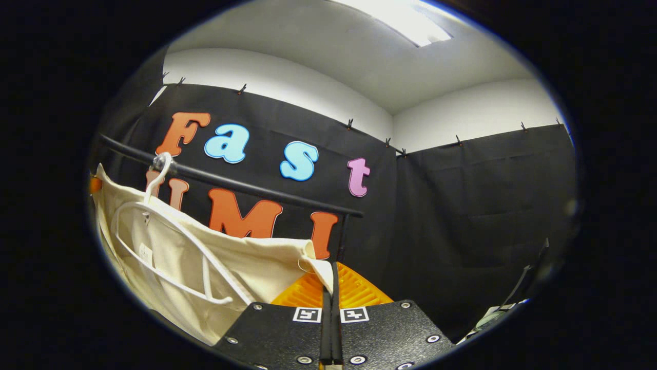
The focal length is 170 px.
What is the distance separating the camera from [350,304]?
0.071 metres

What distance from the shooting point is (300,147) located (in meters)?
0.890

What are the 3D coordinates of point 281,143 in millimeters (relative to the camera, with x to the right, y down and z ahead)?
(-268, -283, 848)

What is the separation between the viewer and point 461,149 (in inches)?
35.03

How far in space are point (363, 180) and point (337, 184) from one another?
0.682 feet

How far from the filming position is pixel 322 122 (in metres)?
1.010

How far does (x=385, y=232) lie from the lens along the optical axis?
107.3 centimetres

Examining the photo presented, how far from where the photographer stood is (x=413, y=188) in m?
1.126

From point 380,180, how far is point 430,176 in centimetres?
38.9

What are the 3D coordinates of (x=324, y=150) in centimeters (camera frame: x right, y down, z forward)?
(-3.3, -26.2, 97.0)

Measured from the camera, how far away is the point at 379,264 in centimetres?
100.0

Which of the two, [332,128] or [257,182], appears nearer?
[257,182]

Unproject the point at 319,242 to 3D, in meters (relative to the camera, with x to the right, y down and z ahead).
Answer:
(-0.058, 0.335, 0.866)

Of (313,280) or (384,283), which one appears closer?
(313,280)

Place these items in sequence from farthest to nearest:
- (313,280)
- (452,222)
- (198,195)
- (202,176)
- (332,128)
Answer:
(332,128), (452,222), (198,195), (202,176), (313,280)

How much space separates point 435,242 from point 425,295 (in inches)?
15.98

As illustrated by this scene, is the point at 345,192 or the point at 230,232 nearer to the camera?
the point at 230,232

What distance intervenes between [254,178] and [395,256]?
106.2 cm

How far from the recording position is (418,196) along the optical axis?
1.072 m

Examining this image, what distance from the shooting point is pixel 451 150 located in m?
0.955

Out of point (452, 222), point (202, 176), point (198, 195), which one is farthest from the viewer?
point (452, 222)

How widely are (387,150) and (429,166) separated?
373 millimetres

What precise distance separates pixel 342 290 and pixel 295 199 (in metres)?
0.243
